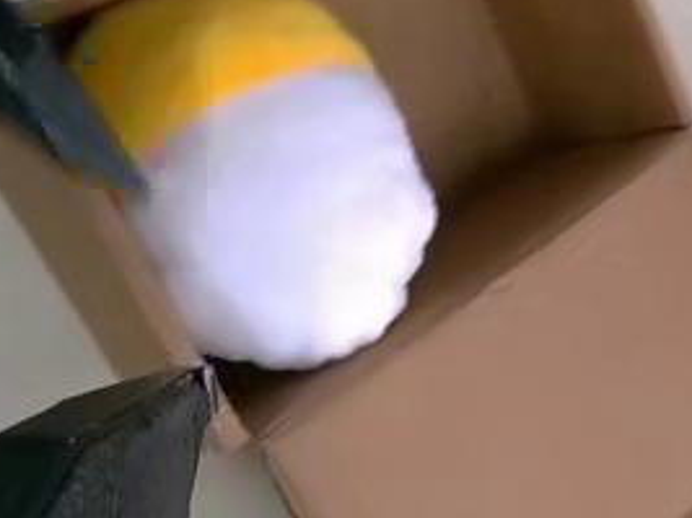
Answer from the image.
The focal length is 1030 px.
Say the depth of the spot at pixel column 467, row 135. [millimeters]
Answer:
Roughly 287 millimeters.
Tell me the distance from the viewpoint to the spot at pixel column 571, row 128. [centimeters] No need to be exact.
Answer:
29 centimeters or so.
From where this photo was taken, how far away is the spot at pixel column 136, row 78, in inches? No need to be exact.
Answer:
Depth: 8 inches.
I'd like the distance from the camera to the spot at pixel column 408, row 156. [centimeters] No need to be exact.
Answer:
The spot at pixel column 408, row 156 sits about 22 centimeters away.
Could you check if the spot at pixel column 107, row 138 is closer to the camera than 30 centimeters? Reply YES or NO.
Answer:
YES.
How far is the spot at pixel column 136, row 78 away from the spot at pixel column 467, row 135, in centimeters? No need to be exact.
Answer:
About 11 centimeters, straight-line.
